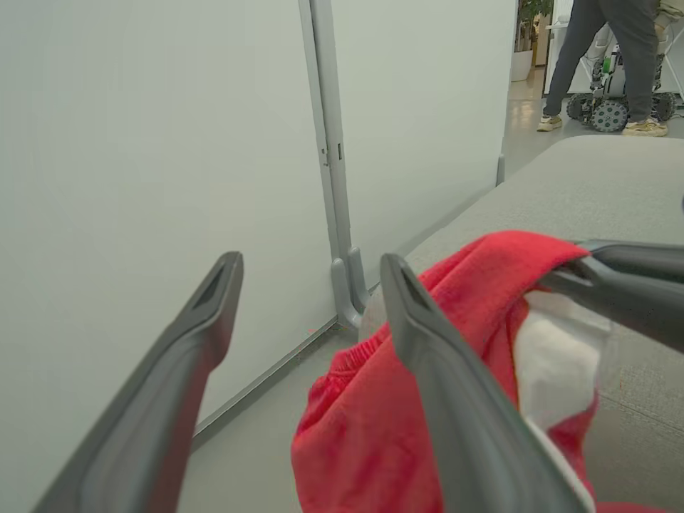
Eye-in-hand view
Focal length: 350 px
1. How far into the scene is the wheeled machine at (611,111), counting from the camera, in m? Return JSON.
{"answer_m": 2.339}
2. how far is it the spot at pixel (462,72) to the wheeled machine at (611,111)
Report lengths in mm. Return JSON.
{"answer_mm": 1926}
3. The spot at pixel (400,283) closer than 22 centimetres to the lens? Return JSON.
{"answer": true}
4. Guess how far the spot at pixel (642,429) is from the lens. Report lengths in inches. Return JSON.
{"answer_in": 13.9}
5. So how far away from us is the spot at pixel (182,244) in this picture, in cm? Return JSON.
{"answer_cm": 53.4}
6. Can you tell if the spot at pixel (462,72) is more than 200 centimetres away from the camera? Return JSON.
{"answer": false}
